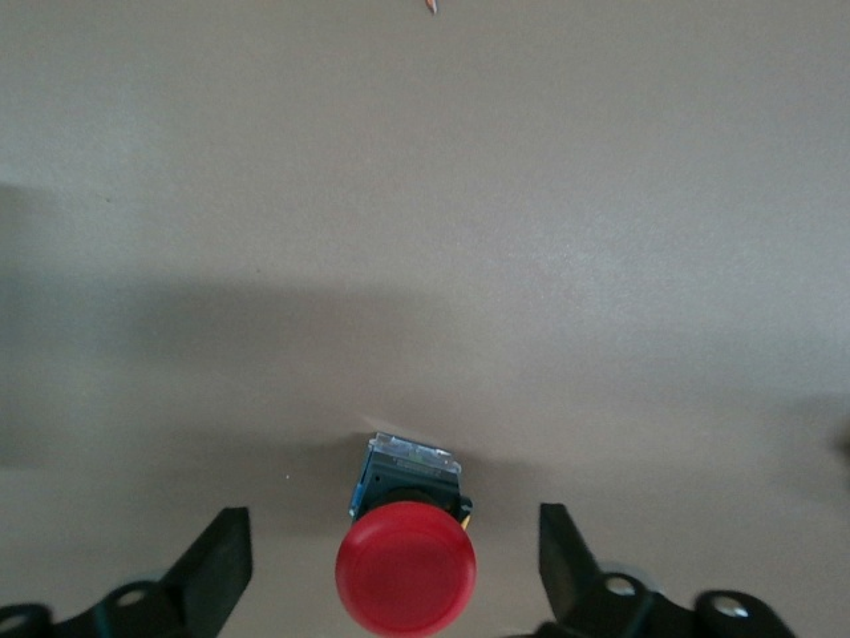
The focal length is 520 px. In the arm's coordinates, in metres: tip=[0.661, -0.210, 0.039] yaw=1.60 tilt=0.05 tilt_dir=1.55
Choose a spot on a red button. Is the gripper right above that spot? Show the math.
Red button: pixel (405, 569)
Spot straight below the gripper: (396, 519)
Gap right in the image ≈ 0.003 m
Gap up in the image ≈ 0.001 m
Image right, in the arm's axes = (cos(yaw), sin(yaw)) = (cos(1.60), sin(1.60)) = (-0.029, 1.000)
Image up, in the arm's axes = (-sin(yaw), cos(yaw)) = (-1.000, -0.029)
Move = gap right × image right + gap up × image up = 0.003 × (-0.029, 1.000) + 0.001 × (-1.000, -0.029) = (-0.001, 0.003) m
New position = tip + move = (0.661, -0.210) + (-0.001, 0.003) = (0.660, -0.207) m
Distance to move = √((-0.001)² + 0.003²) = 0.003 m
Lined up (within 0.02 m)? 0.003 < 0.02, so yes
